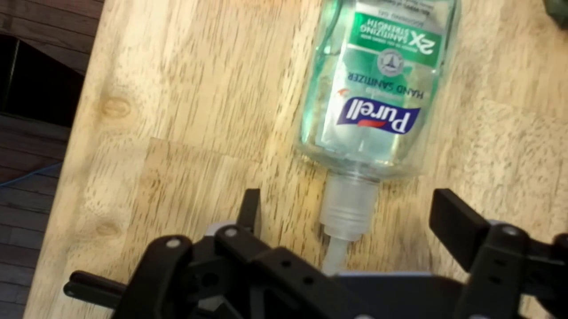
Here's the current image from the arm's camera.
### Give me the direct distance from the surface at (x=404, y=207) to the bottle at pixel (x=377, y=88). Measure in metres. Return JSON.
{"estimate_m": 0.084}

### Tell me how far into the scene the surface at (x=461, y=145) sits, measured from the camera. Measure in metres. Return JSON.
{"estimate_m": 0.205}

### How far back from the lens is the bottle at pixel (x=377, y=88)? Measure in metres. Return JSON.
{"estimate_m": 0.153}

